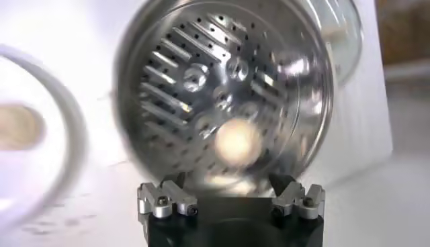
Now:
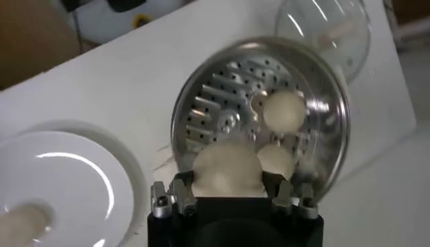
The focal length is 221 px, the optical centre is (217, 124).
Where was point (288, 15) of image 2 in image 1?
out of view
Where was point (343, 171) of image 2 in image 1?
[327, 153]
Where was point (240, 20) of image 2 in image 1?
out of view
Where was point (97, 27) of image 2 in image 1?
out of view
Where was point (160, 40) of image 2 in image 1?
out of view
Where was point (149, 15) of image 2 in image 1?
out of view
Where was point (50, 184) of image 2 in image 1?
out of view
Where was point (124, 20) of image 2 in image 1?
out of view
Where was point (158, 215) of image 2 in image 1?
on the gripper
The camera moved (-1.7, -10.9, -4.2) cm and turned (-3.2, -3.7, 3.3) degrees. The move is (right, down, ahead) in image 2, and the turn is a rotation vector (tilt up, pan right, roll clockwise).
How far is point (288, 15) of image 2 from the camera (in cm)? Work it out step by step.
In image 1: out of view, so can't triangulate
Estimated depth ~ 54.5 cm
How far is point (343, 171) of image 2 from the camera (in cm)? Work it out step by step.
In image 1: (327, 153)
Lens distortion: small
Without the rotation = (327, 153) rotated by (3.2, 3.7, -3.3) degrees = (346, 134)
Parallax in y = 134 - 171 = -37 px
Pixels from centre = 134 - 124 = 10 px
Depth = (focal length * move down - pixels from centre * move ahead) / parallax = (221 * (-10.9) - 10 * (-4.2)) / (-37) = (-2408.9 - (-42)) / (-37) = -2366.9 / (-37) = 64.0 cm
